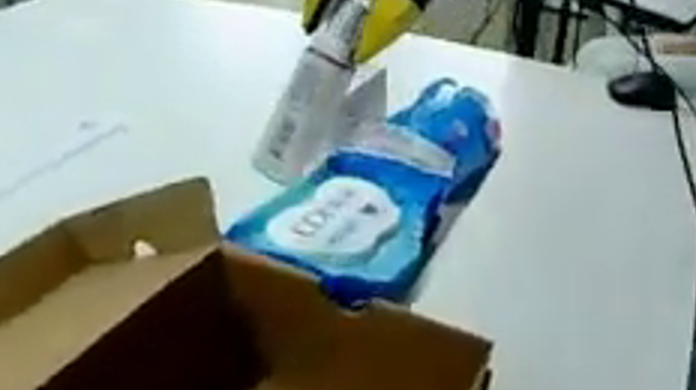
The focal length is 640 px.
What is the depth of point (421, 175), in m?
0.499
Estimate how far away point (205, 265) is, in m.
0.322
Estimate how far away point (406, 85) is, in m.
0.760
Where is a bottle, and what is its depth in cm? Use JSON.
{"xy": [310, 106], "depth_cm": 36.5}
